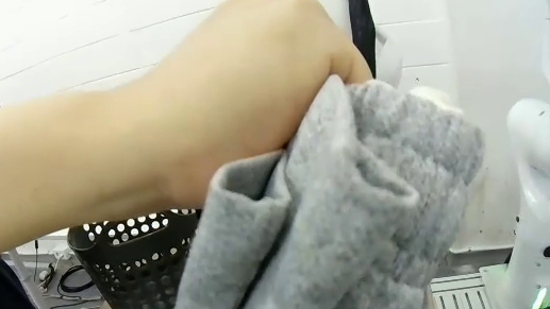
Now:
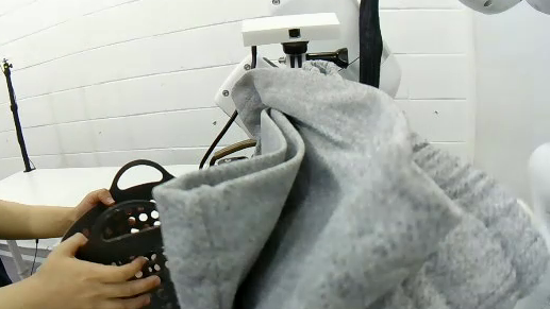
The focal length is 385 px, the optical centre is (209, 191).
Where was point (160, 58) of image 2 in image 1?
[140, 53]
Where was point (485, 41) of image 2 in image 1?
[461, 5]
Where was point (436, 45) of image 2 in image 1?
[412, 12]
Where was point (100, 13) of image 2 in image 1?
[76, 14]
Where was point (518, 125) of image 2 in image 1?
[502, 85]
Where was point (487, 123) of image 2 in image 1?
[471, 86]
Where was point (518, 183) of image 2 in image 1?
[507, 142]
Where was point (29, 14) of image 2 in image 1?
[6, 23]
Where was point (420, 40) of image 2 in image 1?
[396, 10]
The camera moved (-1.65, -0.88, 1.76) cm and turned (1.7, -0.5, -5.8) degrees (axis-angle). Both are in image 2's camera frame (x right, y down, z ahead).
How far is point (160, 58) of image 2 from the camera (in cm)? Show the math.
Match in image 1: (140, 53)
Lens distortion: too large to triangulate
Depth ≈ 185.9 cm
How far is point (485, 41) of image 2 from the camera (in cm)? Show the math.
Match in image 1: (461, 5)
Lens distortion: too large to triangulate
Depth ≈ 128.2 cm
